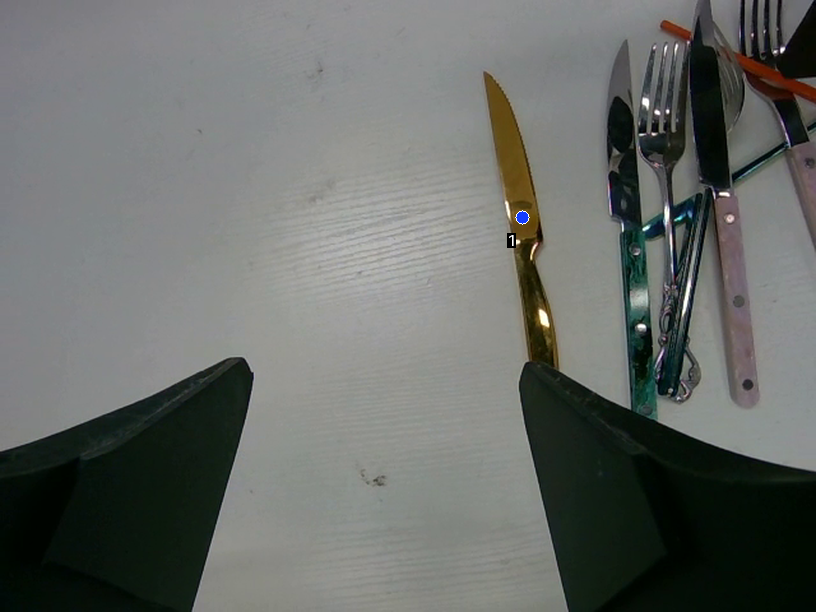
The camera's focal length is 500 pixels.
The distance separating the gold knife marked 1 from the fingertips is 18.9 cm.
